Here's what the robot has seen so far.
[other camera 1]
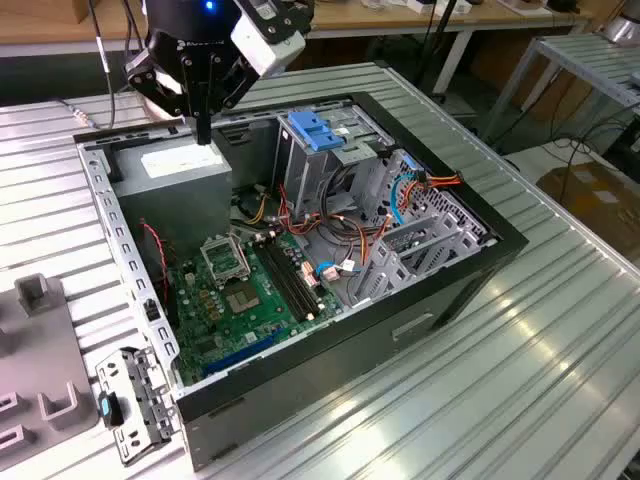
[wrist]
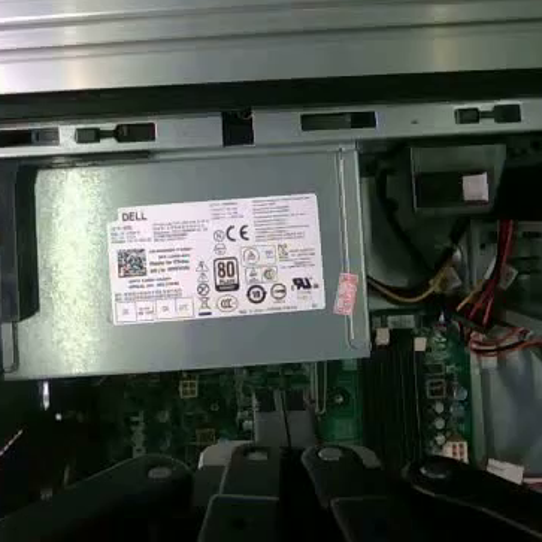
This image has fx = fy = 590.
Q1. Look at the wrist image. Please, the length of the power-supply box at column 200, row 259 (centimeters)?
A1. 11.8 cm

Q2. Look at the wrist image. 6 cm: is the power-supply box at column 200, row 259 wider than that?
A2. yes

